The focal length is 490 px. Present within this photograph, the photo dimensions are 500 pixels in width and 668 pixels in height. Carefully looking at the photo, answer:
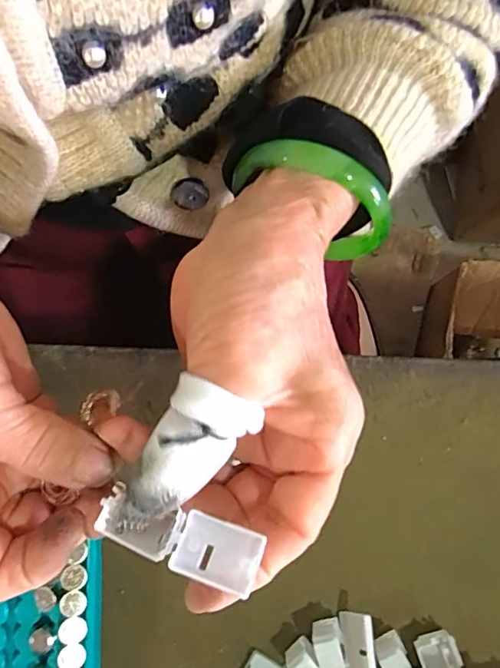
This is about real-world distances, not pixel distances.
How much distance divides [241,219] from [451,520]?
0.189 m

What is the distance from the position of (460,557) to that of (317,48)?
26.3 cm

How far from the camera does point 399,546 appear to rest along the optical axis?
0.252 meters

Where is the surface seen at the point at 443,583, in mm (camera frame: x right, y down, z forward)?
(99, 127, 249)

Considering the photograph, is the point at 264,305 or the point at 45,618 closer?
the point at 264,305

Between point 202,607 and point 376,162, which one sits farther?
point 376,162

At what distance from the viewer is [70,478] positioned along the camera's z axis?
0.591ft

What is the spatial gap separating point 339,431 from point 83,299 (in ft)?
0.778

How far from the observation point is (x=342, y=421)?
0.165m

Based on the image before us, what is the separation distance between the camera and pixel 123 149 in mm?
224

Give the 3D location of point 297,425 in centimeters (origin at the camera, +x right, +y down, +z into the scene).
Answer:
(1.6, 3.1, 16.4)

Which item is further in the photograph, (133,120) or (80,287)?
(80,287)

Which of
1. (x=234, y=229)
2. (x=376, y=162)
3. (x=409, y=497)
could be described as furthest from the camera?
(x=409, y=497)

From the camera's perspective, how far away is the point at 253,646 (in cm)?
24.4

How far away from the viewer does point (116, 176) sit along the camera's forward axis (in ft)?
0.764

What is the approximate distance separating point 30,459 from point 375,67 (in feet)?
0.718

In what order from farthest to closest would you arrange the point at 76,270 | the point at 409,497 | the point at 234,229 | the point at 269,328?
the point at 76,270 > the point at 409,497 > the point at 234,229 > the point at 269,328

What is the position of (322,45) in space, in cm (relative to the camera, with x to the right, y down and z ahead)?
(3.5, -13.8, 23.3)

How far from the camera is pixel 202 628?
246 mm

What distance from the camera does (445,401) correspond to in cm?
26.3

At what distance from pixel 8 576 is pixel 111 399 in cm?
7.0

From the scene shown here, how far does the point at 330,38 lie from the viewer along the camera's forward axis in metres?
0.230
